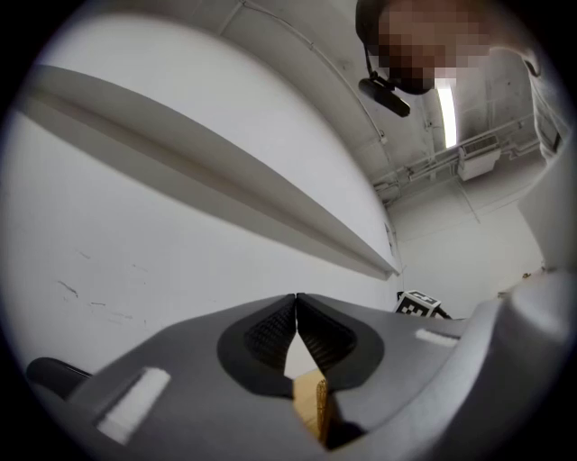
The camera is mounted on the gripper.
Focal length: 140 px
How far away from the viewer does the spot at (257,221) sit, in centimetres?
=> Around 52.3 centimetres
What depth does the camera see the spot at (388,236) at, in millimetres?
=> Around 1943 millimetres
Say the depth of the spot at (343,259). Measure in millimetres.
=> Around 927 millimetres
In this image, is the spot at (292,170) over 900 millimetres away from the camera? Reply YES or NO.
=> NO
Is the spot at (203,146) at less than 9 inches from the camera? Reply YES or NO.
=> NO
